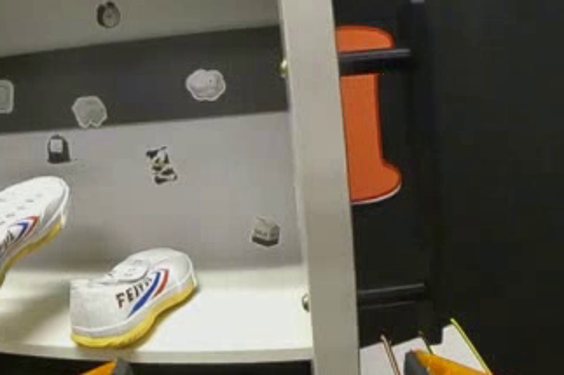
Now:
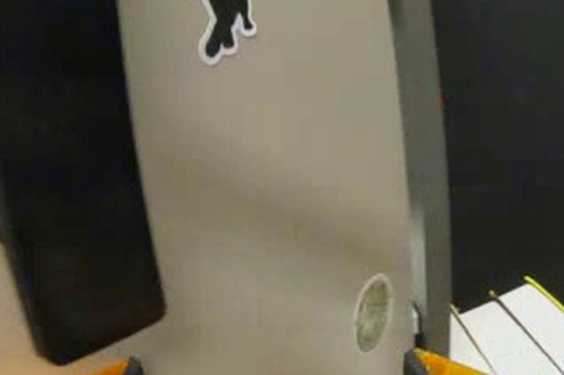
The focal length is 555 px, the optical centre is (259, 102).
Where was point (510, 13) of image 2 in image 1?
[469, 89]
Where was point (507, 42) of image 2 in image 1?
[465, 115]
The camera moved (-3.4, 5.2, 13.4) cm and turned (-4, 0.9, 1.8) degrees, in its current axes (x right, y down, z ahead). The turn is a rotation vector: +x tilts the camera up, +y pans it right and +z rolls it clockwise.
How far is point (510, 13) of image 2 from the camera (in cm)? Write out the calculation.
In image 1: (469, 89)
Lens distortion: too large to triangulate
Depth by eye ≈ 75.7 cm
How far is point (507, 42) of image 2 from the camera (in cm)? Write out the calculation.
In image 1: (465, 115)
Lens distortion: too large to triangulate
Depth by eye ≈ 75.8 cm
